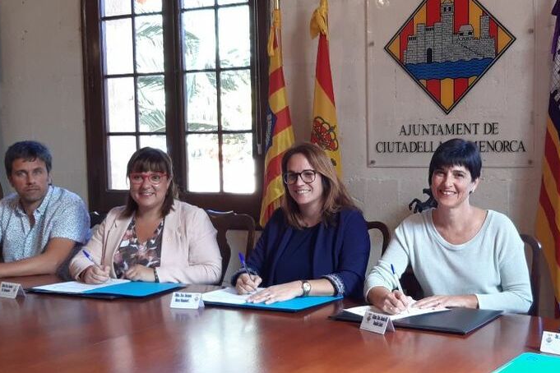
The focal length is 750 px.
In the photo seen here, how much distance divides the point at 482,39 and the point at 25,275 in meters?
2.15

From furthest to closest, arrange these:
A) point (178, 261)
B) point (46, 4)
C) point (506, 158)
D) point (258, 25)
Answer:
point (46, 4) > point (258, 25) > point (506, 158) > point (178, 261)

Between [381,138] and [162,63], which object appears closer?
[381,138]

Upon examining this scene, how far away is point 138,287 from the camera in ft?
8.05

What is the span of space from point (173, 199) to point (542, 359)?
5.74ft

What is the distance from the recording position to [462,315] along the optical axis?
6.11 ft

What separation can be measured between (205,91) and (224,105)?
16 centimetres

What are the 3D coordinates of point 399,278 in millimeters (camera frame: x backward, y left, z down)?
(-2384, -382, 296)

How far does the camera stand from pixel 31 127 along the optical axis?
16.1 ft

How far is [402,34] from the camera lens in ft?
11.7

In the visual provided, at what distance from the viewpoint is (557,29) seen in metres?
3.06

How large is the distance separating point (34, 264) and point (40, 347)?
1175 millimetres

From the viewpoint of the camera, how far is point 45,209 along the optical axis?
3173mm

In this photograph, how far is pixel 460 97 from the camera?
3.42 m

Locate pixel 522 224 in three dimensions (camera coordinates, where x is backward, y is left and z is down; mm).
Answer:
(-3332, -1103, 175)

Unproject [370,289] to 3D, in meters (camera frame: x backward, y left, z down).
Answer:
(-2.18, -0.26, 0.30)

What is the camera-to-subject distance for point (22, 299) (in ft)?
7.95

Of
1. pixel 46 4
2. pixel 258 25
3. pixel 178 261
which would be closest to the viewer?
pixel 178 261

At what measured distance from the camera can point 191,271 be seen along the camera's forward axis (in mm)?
2688

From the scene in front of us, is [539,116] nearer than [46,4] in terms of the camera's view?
Yes

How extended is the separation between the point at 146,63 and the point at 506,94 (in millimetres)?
2152

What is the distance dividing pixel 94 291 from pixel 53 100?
2.64m

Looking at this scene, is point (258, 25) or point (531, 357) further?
point (258, 25)
